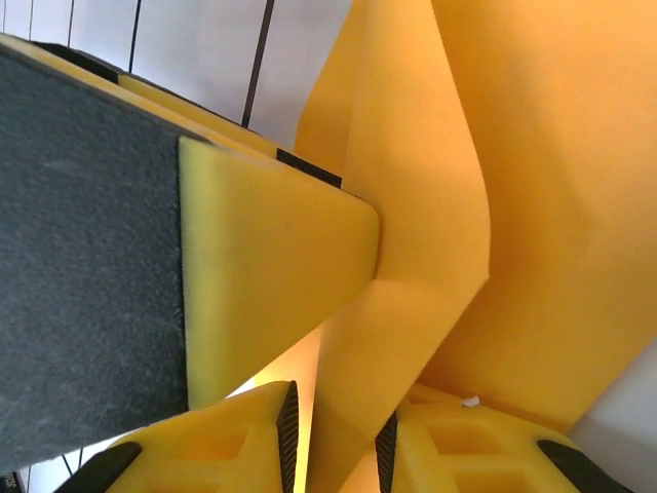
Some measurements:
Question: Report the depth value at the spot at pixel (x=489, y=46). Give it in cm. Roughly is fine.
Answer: 7 centimetres

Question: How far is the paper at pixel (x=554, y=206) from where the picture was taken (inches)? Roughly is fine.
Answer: 3 inches

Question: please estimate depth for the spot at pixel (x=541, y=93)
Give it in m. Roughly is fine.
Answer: 0.07 metres

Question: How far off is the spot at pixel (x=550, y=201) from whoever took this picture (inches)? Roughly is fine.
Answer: 3 inches

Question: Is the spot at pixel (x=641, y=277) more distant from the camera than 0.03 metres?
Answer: Yes

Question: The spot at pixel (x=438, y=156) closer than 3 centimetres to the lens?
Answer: No

